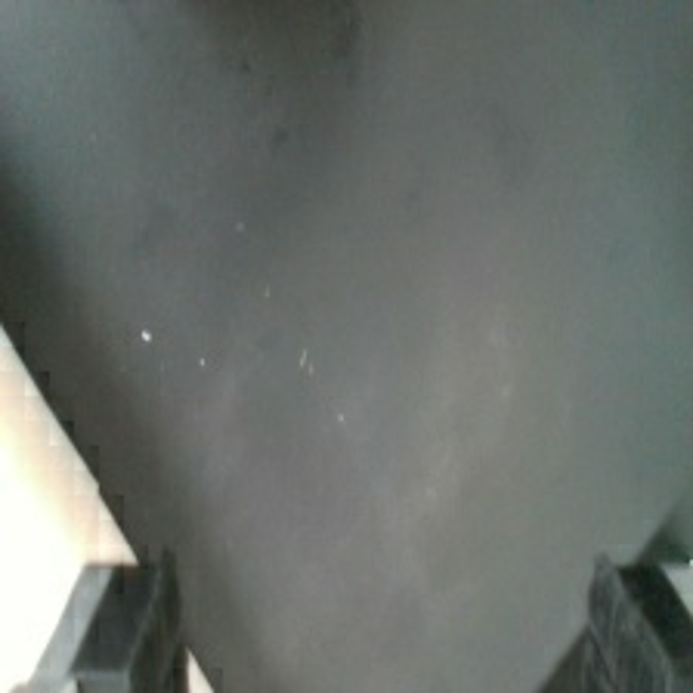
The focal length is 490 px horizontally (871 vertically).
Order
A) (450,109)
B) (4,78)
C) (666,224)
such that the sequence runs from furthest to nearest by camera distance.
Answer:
(666,224), (450,109), (4,78)

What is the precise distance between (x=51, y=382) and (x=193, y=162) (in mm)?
48

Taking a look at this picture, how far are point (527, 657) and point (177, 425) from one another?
132 mm

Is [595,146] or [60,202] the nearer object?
[60,202]

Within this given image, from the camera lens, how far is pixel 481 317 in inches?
6.03

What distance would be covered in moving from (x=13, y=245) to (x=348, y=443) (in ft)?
0.299

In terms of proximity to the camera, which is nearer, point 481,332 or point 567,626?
point 481,332

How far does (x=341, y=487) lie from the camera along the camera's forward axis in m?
0.150

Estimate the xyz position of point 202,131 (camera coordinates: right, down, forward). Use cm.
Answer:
(-3.8, -3.0, 12.4)

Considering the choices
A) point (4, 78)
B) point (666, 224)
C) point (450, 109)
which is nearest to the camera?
point (4, 78)

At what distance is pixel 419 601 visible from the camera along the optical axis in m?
0.164

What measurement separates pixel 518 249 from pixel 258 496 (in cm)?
9.0

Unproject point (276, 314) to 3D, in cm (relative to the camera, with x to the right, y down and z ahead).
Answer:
(-2.1, -0.4, 13.7)

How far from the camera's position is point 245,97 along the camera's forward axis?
12.6 cm

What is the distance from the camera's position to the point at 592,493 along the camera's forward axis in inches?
6.91

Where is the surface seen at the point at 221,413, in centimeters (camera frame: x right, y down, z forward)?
(-3.6, 1.1, 13.7)

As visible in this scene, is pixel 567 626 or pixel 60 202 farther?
pixel 567 626

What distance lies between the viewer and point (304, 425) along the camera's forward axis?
14.4 centimetres

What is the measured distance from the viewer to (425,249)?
14.5 centimetres

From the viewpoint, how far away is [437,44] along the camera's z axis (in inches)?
5.36

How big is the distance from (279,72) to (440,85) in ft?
0.149

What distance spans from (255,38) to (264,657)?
0.102m

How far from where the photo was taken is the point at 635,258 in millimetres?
165
